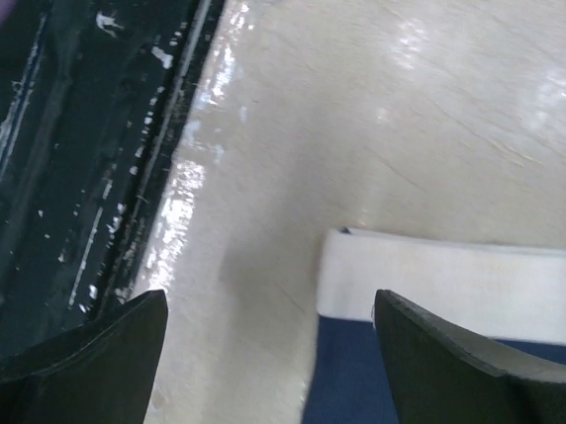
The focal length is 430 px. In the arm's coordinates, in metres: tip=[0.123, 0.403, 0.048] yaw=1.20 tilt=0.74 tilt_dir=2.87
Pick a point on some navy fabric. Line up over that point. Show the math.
Navy fabric: at (347, 399)
Spot straight below the gripper: (278, 273)
Gap right in the picture ~ 0.030 m
Gap up in the picture ~ -0.054 m
Picture right, in the arm's axes = (cos(yaw), sin(yaw)) = (cos(1.20), sin(1.20)) = (0.362, 0.932)
Picture up, in the arm's axes = (-sin(yaw), cos(yaw)) = (-0.932, 0.362)
Move = gap right * picture right + gap up * picture up = 0.030 * (0.362, 0.932) + (-0.054) * (-0.932, 0.362) = (0.061, 0.008) m
Goal = tip + move = (0.123, 0.403) + (0.061, 0.008) = (0.184, 0.411) m
Distance to move = sqrt(0.061**2 + 0.008**2) = 0.062 m
Lined up to begin with (within 0.02 m)? 0.062 >= 0.02, so no
